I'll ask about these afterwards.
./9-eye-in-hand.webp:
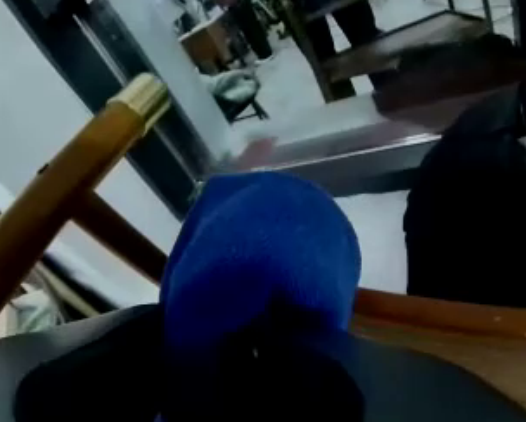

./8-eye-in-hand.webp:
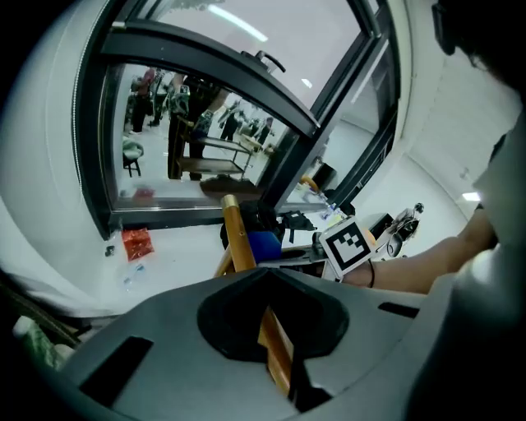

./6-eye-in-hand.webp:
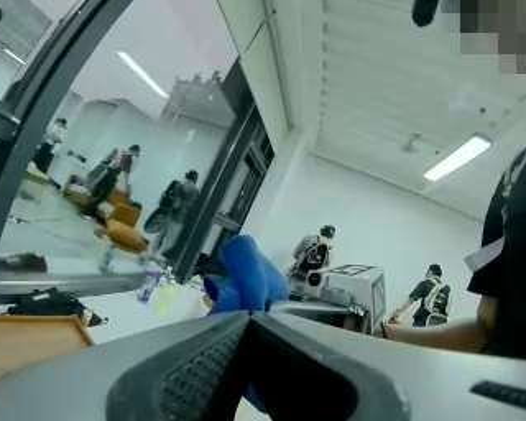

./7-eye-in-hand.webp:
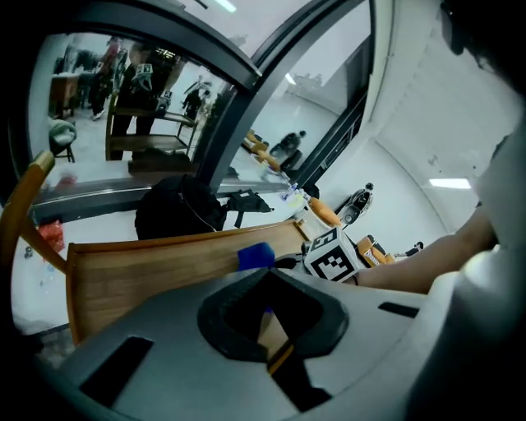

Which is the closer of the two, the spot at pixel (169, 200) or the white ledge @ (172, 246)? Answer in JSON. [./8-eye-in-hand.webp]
{"value": "white ledge @ (172, 246)"}

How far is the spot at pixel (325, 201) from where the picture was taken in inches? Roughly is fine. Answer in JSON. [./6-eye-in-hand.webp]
{"value_in": 148}

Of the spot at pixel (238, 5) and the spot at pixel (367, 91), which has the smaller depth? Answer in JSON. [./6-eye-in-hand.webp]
{"value": "spot at pixel (238, 5)"}

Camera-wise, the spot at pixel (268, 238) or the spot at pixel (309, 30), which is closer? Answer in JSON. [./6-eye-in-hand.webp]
{"value": "spot at pixel (309, 30)"}

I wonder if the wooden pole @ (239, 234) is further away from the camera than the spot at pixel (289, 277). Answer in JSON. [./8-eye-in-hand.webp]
{"value": true}

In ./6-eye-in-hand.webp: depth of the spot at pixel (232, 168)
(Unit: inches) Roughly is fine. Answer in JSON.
{"value_in": 90}

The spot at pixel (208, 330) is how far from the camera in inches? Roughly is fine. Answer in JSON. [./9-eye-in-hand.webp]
{"value_in": 3}

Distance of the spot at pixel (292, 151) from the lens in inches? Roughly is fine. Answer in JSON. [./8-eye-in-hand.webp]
{"value_in": 27}

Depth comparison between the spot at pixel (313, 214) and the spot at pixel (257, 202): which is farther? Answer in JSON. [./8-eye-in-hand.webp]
{"value": "spot at pixel (313, 214)"}

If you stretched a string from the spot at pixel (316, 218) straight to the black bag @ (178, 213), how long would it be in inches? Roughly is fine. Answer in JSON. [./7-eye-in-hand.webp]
{"value_in": 64}

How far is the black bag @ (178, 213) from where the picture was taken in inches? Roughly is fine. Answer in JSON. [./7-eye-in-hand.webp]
{"value_in": 18}

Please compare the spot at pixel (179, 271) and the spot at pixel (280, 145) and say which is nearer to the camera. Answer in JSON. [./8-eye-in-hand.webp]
{"value": "spot at pixel (179, 271)"}

